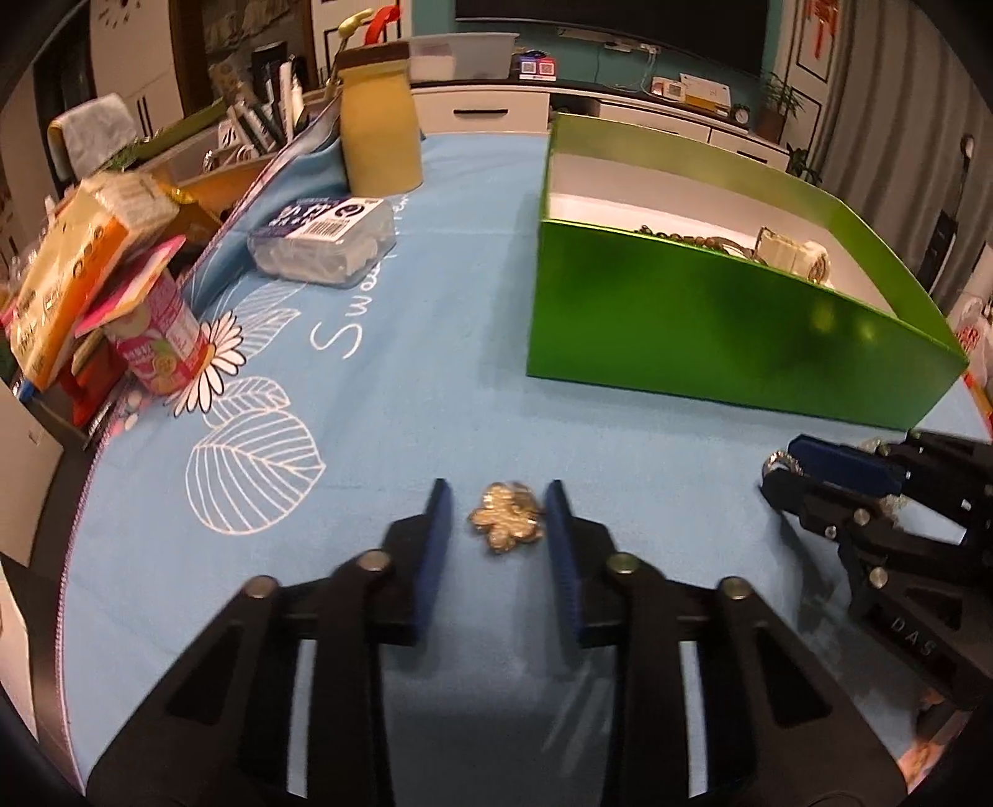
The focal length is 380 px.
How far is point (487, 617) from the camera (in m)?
0.104
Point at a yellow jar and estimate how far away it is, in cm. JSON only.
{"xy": [378, 140], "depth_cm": 24.7}
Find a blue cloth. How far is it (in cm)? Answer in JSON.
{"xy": [385, 385], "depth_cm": 15.9}
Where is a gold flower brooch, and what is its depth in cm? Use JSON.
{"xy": [504, 527], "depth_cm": 11.4}
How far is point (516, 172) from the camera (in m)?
0.318
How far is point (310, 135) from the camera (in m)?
0.219
